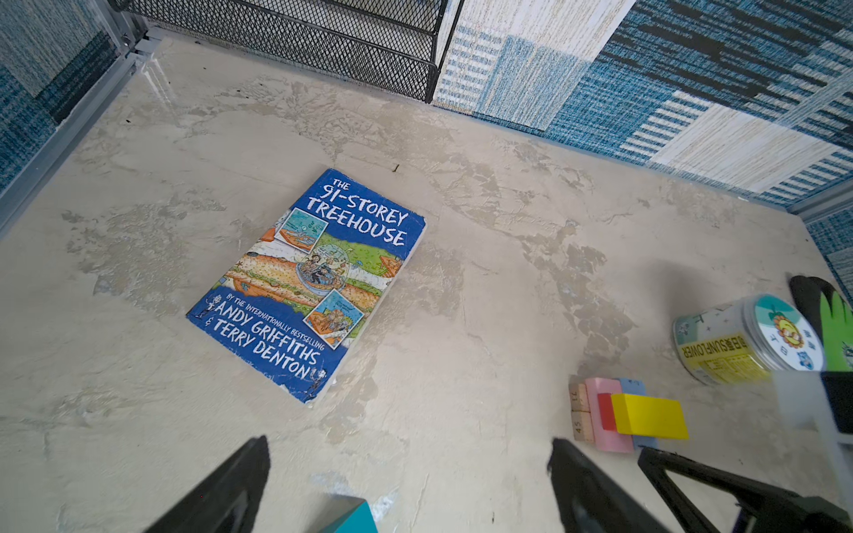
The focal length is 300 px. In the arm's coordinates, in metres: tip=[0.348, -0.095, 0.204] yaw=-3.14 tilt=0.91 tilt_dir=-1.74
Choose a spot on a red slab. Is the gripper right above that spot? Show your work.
Red slab: pixel (605, 411)
Going straight down, the gripper lands at: (358, 412)
Gap right in the picture ~ 0.226 m
Gap up in the picture ~ -0.001 m
Picture right, in the arm's axes = (cos(yaw), sin(yaw)) = (cos(-3.14), sin(-3.14)) = (-1.000, -0.002)
Picture up, in the arm's axes = (-sin(yaw), cos(yaw)) = (0.002, -1.000)
Move = gap right * picture right + gap up * picture up = 0.226 * (-1.000, -0.002) + (-0.001) * (0.002, -1.000) = (-0.226, 0.001) m
Goal = tip + move = (0.348, -0.095) + (-0.226, 0.001) = (0.122, -0.094) m
Distance to move = sqrt((-0.226)**2 + 0.001**2) = 0.226 m
Lined up (within 0.02 m)? 0.226 >= 0.02, so no
